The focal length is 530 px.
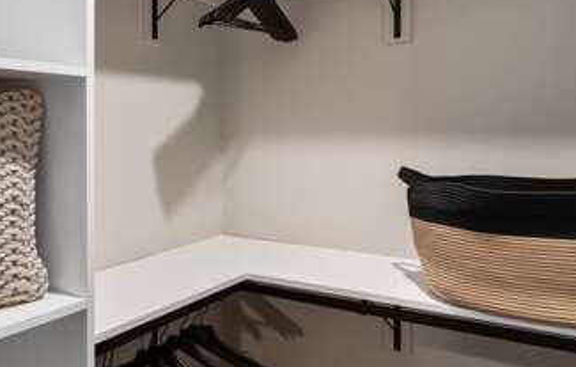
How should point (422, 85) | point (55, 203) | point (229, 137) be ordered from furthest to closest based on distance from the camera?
1. point (229, 137)
2. point (422, 85)
3. point (55, 203)

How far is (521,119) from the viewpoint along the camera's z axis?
145cm

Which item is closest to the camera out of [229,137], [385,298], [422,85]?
[385,298]

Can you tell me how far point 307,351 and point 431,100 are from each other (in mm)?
944

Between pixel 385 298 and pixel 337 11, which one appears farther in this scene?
pixel 337 11

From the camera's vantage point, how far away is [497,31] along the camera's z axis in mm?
1464

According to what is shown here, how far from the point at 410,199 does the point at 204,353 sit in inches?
37.1

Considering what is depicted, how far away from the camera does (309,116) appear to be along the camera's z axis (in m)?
1.77

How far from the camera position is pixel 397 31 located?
5.15ft

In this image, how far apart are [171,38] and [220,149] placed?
1.50 feet

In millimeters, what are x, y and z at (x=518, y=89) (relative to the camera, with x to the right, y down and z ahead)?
(639, -263, 1453)

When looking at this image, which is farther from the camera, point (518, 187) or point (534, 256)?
point (518, 187)

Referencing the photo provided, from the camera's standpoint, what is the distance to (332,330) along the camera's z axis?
1.80 m

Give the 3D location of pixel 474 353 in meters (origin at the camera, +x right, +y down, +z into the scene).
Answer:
(0.55, 0.50, 1.60)

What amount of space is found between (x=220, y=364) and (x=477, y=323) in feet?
3.12

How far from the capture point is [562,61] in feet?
4.57

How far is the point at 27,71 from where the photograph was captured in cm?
88

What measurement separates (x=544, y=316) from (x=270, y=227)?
980 mm

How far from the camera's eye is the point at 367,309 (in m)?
1.36

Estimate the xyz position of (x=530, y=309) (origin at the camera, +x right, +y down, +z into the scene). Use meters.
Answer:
(0.50, 0.26, 1.11)

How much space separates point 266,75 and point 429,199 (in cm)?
86

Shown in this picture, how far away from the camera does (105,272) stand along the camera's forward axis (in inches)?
58.6

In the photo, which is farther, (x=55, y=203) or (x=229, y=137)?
(x=229, y=137)
